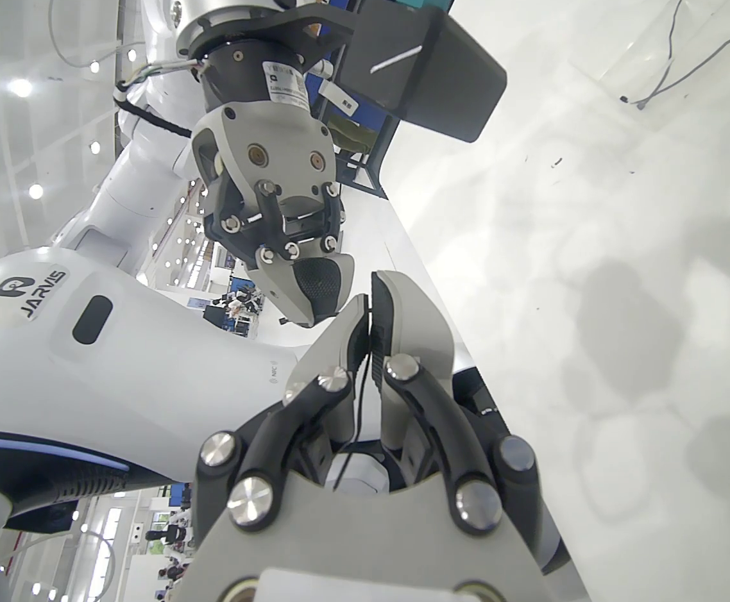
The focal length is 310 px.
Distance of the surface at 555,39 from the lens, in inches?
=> Somewhere near 12.4 inches.
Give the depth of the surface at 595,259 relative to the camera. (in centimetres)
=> It's about 24.4 centimetres away.
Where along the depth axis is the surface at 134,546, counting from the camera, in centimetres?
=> Close to 371.1 centimetres.
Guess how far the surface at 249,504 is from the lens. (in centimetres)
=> Close to 5.7 centimetres.
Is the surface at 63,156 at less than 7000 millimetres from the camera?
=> Yes.
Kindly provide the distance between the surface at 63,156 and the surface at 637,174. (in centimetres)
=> roughly 577.3 centimetres
